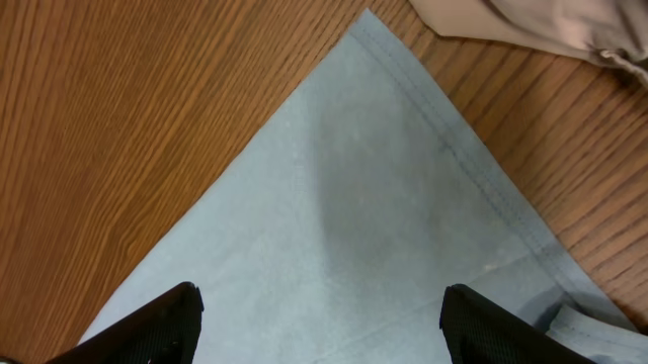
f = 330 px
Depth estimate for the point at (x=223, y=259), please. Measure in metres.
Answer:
Roughly 0.234 m from the viewpoint.
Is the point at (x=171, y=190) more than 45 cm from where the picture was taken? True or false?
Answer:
False.
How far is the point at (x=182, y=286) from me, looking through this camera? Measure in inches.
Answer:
The camera is 3.4 in from the point at (x=182, y=286).
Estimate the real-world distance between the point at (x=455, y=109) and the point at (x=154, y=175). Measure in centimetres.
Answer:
It's about 20.2 cm.
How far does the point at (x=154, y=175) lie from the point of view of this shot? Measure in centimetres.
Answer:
Close to 23.4 cm.
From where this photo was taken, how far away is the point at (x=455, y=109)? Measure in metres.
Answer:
Maybe 0.173 m.
